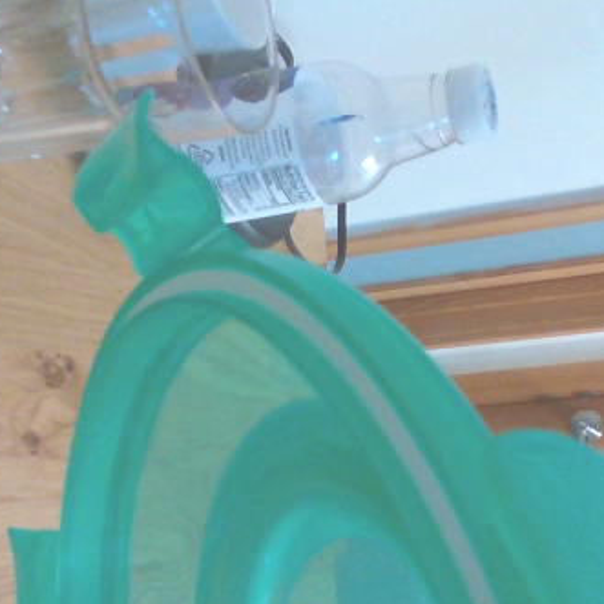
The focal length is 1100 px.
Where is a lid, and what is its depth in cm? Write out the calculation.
Position in the image: (469, 90)
Opposite edges: (466, 66), (478, 140)
Size in the image = sqrt((478 - 466)^2 + (140 - 66)^2) = 75 px
True size ≈ 3.3 cm
Depth = focal length * true size / size in the image = 1100 * 3.3 / 75 = 48.4 cm
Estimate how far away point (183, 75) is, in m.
0.424
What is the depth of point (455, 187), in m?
1.066
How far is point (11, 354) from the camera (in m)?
0.500
